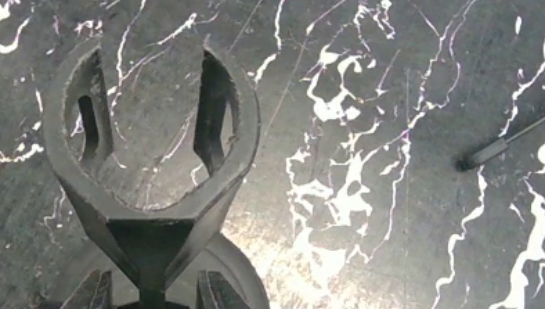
In three-dimensional space, how far apart are the surface at (483, 74) and the surface at (436, 166)?
(A) 1.3 in
(B) 2.4 in
=> B
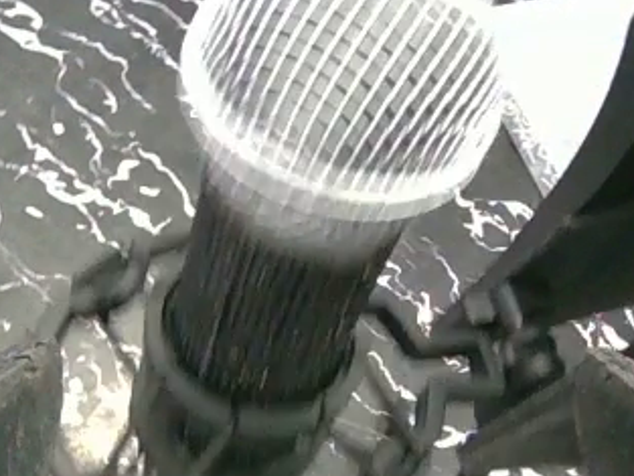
In three-dimensional space, how far apart are the surface at (391, 292) and the surface at (254, 41)?
(A) 17.4 in
(B) 10.6 in
=> A
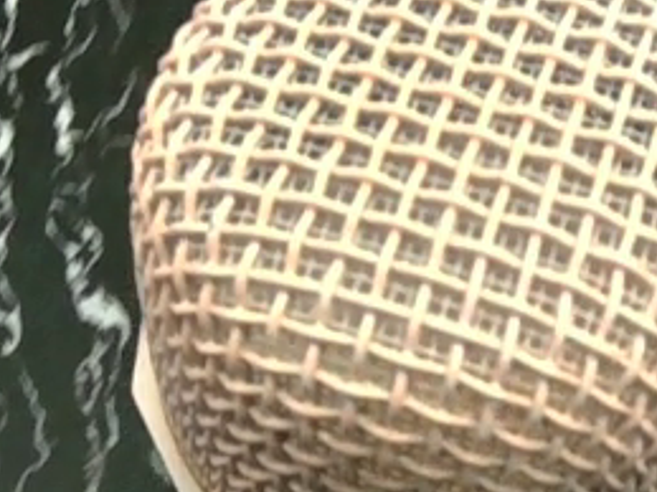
In three-dimensional space, how far apart are the surface at (3, 44) and the surface at (308, 148)?
(A) 11.0 in
(B) 23.5 in
=> B
